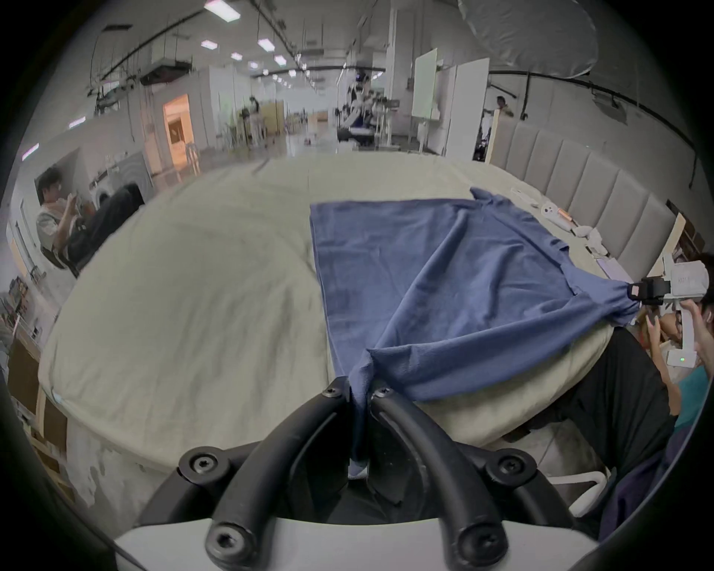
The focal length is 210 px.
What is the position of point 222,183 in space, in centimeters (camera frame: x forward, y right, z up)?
(63.9, -51.1, 39.4)

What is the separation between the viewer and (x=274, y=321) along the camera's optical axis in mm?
237

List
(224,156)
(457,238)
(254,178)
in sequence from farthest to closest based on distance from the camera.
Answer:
(224,156) > (254,178) > (457,238)

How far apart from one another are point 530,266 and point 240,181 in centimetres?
89.5

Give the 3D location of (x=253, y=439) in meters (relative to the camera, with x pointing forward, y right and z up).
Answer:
(0.144, -0.095, -0.140)

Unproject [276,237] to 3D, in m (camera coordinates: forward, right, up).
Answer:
(0.361, -0.147, 0.089)

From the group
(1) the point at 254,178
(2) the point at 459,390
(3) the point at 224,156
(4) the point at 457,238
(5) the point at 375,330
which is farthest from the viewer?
(3) the point at 224,156

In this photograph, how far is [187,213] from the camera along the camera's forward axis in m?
0.474

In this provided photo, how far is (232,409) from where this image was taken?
16.1cm

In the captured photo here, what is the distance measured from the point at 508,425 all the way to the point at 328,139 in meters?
5.309

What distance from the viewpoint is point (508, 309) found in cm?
25.4

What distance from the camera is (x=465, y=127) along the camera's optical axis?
2209 millimetres

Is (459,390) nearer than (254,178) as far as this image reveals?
Yes

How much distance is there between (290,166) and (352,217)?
0.524m

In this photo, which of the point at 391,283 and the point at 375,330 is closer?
the point at 375,330

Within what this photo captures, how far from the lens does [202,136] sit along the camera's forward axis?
13.471 ft

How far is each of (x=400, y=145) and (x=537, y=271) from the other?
4.472 metres

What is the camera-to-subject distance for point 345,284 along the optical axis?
276 mm

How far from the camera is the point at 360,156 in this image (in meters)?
0.837

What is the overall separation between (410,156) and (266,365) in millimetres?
1065

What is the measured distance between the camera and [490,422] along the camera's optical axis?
15.6cm

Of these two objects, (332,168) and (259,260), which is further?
(332,168)

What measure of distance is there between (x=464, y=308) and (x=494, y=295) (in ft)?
0.207
